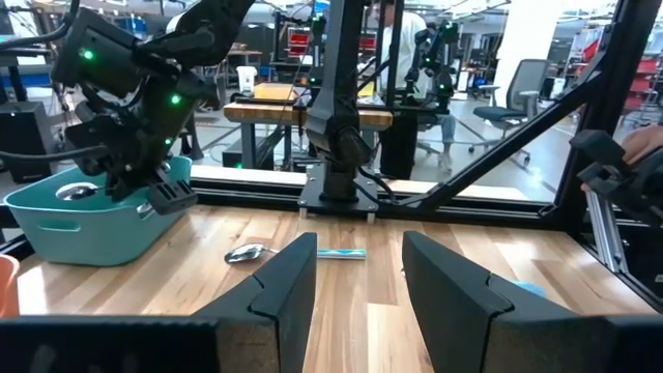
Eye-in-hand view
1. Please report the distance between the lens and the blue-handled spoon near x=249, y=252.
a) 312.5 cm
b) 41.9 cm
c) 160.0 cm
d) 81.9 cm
b
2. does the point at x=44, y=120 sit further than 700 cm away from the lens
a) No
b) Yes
a
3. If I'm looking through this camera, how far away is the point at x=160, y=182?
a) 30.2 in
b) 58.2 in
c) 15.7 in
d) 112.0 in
c
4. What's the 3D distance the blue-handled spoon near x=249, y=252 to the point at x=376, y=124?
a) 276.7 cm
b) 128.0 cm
b
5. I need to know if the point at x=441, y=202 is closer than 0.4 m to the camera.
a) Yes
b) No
b
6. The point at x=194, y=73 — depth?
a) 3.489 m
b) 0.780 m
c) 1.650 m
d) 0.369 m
d
